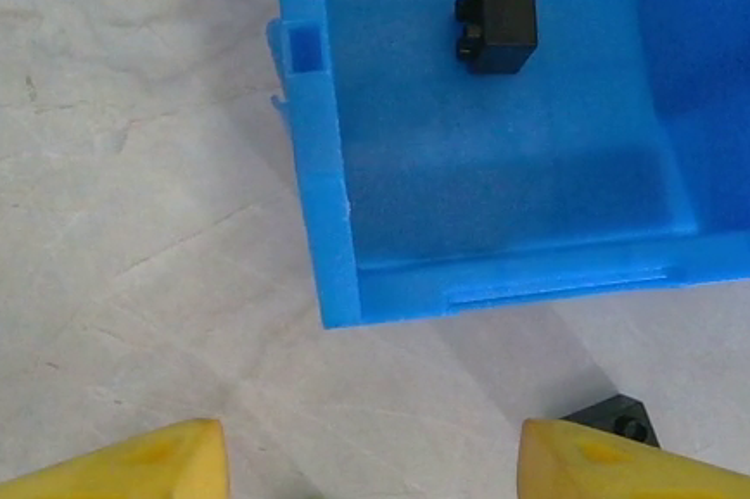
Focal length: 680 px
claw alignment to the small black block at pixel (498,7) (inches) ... right: 1.8 and up: 1.1
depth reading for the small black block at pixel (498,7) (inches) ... 9.5
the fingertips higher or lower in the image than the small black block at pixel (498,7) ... lower
